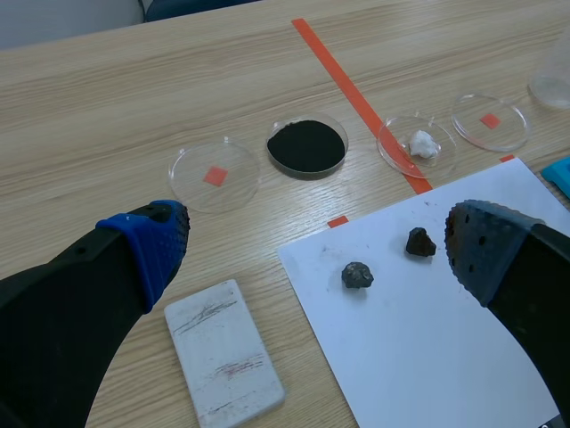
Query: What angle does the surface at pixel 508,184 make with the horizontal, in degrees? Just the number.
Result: 0
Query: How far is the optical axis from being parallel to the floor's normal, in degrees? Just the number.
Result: 31
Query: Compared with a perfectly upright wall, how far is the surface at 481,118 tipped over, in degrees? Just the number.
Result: 90
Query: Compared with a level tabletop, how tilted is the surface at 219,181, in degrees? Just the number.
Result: 0
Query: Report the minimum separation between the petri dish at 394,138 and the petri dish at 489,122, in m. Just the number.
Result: 0.017
